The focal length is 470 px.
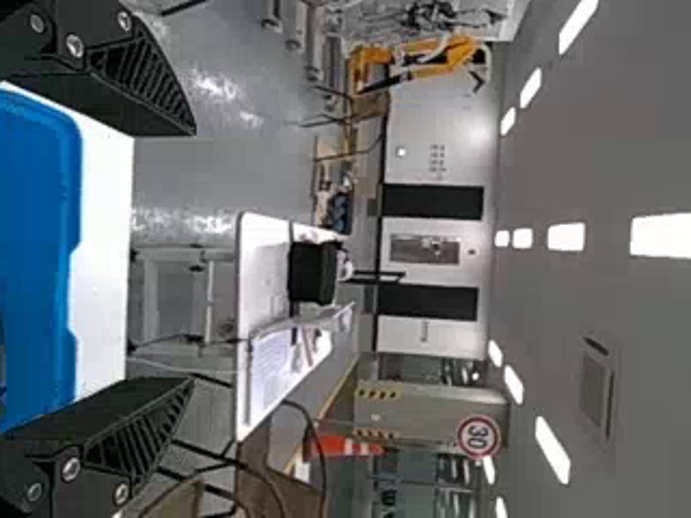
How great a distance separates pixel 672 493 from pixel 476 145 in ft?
24.095

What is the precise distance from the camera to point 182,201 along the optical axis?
238.4 centimetres

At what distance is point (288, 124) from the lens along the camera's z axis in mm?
3950

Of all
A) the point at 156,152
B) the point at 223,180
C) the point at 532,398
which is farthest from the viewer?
the point at 532,398

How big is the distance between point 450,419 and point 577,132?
4841 millimetres

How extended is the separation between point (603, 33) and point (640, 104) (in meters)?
1.132

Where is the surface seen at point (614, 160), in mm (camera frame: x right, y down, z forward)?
(2186, -800, 3700)

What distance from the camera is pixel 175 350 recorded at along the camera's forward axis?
131.1cm

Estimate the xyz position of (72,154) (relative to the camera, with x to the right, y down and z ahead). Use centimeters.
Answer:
(-24.8, -9.5, 43.0)

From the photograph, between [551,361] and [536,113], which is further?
[536,113]

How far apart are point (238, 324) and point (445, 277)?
8353mm

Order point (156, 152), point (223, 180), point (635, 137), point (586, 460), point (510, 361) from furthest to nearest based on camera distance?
1. point (510, 361)
2. point (586, 460)
3. point (635, 137)
4. point (223, 180)
5. point (156, 152)

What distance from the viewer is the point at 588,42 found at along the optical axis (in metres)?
4.397

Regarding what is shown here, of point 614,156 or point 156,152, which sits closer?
point 156,152

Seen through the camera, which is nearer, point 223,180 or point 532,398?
point 223,180

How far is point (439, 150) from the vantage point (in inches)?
360.66

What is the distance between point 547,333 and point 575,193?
168.1 centimetres

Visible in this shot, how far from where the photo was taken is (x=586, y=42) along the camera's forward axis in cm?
444.1

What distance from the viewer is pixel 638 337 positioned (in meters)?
3.200

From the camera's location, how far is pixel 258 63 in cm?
331.9

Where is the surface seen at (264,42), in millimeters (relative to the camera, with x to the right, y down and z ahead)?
(-588, -1588, 3415)

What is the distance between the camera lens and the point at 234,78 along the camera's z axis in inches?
117.20

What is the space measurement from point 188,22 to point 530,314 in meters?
5.305
